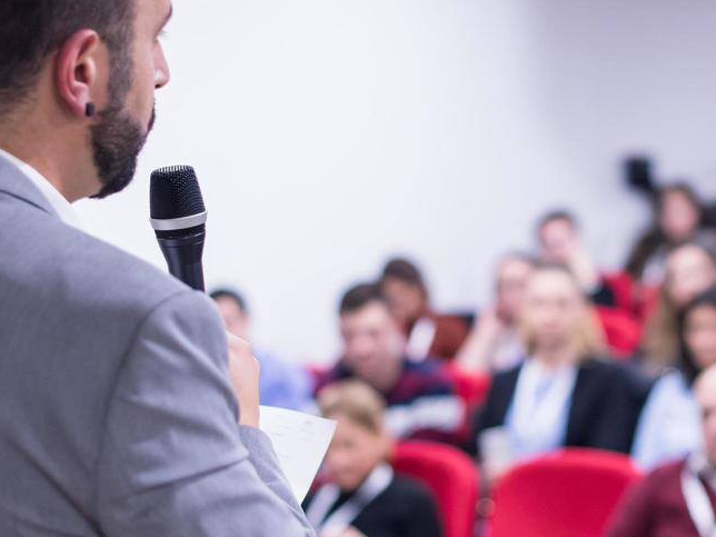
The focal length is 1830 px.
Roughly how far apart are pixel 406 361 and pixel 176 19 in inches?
58.6

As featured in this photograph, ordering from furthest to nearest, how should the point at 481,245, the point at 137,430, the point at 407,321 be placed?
the point at 481,245
the point at 407,321
the point at 137,430

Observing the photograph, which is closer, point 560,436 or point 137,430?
point 137,430

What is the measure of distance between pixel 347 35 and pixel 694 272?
7.47 ft

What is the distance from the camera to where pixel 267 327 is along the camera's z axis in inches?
296

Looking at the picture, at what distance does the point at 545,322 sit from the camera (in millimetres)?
5730

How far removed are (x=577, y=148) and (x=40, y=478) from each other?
316 inches

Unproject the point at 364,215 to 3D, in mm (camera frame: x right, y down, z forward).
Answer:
(27, -232, 7986)

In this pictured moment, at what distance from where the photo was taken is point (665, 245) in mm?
8811

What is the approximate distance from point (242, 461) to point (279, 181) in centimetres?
628

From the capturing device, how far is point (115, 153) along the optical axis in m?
1.40

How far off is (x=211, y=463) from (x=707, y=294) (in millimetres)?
4471

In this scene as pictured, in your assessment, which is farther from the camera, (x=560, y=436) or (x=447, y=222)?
(x=447, y=222)

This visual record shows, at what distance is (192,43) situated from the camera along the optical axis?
711 cm

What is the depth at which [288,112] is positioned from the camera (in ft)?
24.9

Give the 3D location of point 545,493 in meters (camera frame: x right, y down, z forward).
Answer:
(0.49, 0.59, 4.80)

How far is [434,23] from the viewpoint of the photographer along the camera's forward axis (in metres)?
8.36

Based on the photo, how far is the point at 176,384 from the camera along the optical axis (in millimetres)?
1274

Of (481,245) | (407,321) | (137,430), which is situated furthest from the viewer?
(481,245)

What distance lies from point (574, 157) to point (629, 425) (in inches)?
148

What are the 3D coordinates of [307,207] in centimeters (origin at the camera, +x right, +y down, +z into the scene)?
(-21, -26, 770)

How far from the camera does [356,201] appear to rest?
7951 millimetres

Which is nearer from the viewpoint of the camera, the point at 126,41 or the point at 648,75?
the point at 126,41
